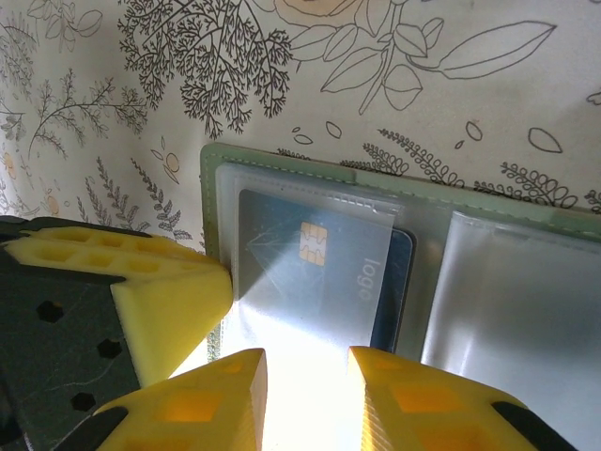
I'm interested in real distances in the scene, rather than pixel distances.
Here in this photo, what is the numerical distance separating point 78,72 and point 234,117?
0.315 feet

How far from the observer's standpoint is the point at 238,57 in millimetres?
108

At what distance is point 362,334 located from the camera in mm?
109

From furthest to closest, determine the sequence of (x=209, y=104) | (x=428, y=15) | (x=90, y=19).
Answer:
(x=90, y=19), (x=209, y=104), (x=428, y=15)

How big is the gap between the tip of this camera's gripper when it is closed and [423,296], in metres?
0.035

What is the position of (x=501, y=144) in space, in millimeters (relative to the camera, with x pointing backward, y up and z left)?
(-76, 17, -41)

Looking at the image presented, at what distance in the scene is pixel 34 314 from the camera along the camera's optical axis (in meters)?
0.090

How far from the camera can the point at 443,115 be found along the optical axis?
8.1 centimetres

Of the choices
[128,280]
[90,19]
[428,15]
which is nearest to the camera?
[428,15]

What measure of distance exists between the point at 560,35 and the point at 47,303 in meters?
0.126

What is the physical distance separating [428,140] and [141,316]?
3.37 inches

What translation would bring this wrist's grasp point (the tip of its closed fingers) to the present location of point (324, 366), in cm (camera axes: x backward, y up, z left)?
(-2.9, -1.2, -0.6)

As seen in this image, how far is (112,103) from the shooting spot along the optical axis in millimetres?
153

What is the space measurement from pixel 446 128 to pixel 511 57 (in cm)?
1.8

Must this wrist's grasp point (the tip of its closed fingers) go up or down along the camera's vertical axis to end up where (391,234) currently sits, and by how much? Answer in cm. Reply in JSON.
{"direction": "up", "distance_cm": 3.3}

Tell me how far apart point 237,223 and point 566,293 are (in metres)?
0.095

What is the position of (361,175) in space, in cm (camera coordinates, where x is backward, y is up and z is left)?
(-9.6, 1.3, -1.5)

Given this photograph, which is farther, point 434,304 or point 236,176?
point 236,176

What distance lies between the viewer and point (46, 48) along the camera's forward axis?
171 millimetres

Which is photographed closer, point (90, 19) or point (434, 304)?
point (434, 304)

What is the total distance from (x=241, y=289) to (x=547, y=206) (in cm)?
9.9

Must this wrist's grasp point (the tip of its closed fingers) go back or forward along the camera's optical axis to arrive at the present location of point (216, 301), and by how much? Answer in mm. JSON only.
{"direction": "forward", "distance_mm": 28}

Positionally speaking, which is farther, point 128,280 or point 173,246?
point 173,246

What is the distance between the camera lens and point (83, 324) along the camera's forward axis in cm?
9.4

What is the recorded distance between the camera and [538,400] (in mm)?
85

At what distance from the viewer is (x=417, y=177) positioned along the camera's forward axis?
0.288 ft

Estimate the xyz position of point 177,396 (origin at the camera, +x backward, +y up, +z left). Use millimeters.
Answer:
(-69, -32, 24)
